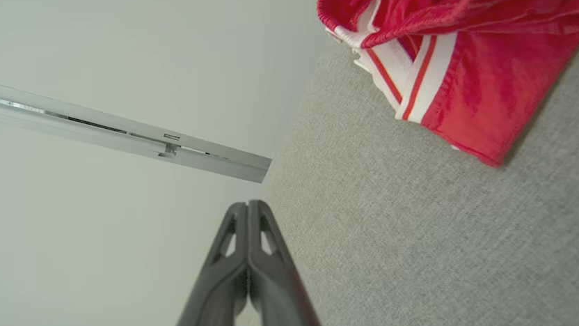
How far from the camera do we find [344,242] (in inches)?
9.83

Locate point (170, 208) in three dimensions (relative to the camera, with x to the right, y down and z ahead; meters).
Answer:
(-0.301, 0.115, 0.833)

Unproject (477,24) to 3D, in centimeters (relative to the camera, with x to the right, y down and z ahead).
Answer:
(8.0, -5.9, 16.3)

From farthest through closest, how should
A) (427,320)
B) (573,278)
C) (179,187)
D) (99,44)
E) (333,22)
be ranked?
1. (179,187)
2. (99,44)
3. (333,22)
4. (427,320)
5. (573,278)

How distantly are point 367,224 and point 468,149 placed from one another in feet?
0.276

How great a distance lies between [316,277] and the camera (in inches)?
10.56

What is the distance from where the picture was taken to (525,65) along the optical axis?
0.158 metres

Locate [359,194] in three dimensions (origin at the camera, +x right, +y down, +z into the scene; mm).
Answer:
(48, 23, 250)

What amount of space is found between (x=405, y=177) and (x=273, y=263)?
156mm

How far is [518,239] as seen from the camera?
152 millimetres

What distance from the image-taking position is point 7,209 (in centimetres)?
73.1

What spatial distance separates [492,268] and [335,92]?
208 mm

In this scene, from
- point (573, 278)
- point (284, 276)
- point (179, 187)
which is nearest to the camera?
point (284, 276)

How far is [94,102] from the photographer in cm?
67.1

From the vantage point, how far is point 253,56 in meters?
0.703

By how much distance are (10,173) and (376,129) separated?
82.7 centimetres

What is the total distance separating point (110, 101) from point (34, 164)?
9.67 inches

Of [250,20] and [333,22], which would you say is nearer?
[333,22]

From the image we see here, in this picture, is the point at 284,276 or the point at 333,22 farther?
the point at 333,22

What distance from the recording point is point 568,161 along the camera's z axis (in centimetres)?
14.4

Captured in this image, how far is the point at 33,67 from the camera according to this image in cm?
61.1

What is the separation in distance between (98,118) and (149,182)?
189 mm

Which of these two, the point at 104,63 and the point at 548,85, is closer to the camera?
the point at 548,85
